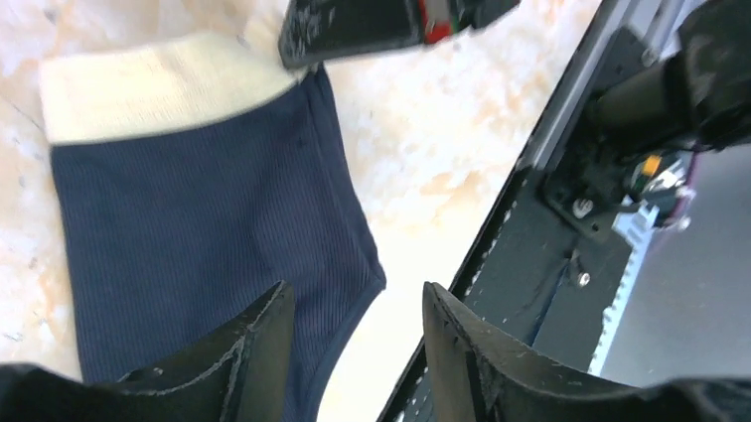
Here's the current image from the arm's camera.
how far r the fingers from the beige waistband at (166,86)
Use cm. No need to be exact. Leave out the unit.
15
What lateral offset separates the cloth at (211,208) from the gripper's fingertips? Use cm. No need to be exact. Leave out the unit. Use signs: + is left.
8
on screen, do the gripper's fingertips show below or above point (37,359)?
above
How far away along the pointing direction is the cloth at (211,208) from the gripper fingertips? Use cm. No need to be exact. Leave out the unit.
8
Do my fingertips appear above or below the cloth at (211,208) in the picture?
below
